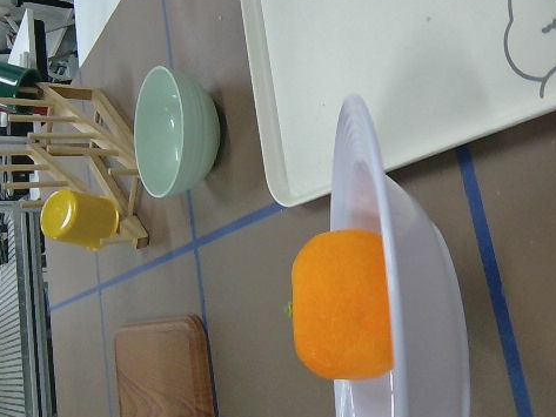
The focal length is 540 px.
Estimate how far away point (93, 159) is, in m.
0.893
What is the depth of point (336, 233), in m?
0.226
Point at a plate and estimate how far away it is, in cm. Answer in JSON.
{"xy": [475, 12], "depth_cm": 32.1}
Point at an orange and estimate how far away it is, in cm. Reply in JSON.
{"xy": [339, 286], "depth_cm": 20.7}
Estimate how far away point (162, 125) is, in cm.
61.7
